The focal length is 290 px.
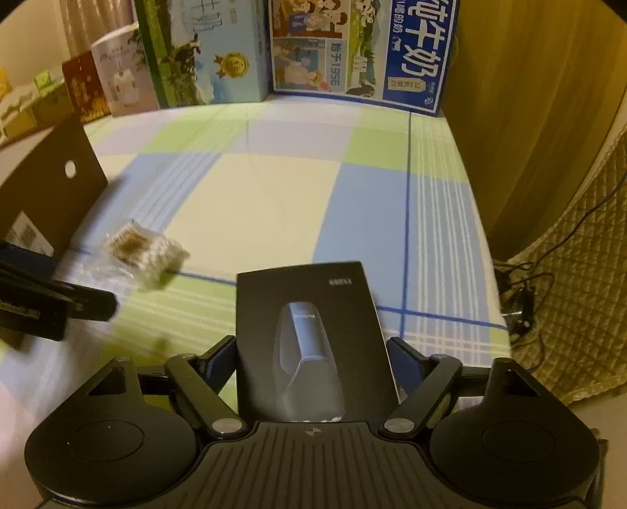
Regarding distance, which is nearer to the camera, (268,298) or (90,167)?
(268,298)

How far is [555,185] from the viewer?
0.516m

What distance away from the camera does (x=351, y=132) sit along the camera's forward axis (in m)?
0.350

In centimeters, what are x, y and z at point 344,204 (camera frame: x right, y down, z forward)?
(3.0, -6.3, 26.9)

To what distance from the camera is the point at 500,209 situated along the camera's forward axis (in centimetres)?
61.9

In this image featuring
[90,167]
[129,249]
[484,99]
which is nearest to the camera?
[129,249]

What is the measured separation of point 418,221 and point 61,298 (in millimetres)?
273

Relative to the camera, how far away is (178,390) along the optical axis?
0.073m

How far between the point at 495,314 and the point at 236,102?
46.6 centimetres

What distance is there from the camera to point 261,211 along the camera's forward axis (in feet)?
0.869

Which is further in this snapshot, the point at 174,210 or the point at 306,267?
the point at 174,210

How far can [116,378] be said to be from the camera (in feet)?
0.232

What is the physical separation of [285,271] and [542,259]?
65.7 centimetres

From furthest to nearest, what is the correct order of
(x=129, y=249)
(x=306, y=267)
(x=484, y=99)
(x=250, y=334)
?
(x=484, y=99)
(x=129, y=249)
(x=306, y=267)
(x=250, y=334)

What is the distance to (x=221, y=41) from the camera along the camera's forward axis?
0.323m

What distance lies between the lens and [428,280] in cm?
22.0

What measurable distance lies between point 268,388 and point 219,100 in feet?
1.531

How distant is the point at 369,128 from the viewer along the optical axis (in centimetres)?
35.8

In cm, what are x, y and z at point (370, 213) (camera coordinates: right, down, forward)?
(5.3, -5.2, 26.1)

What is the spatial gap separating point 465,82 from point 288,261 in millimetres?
486

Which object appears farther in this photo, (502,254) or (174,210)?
(502,254)

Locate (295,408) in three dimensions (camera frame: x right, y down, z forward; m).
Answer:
(-0.007, 0.057, 0.112)

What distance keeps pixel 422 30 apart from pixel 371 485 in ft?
1.532
